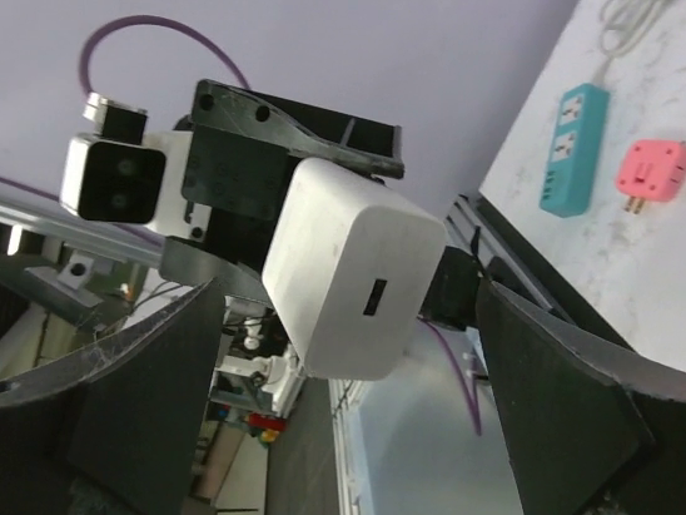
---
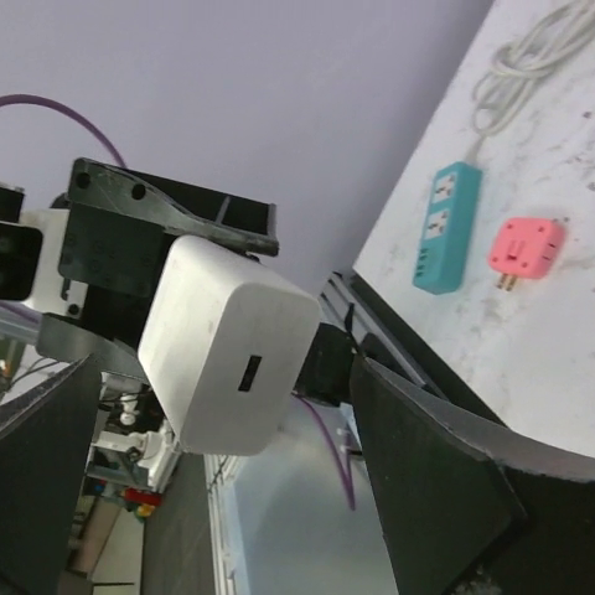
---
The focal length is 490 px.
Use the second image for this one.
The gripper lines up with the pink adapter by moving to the right.
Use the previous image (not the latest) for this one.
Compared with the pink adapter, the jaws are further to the left in the image.
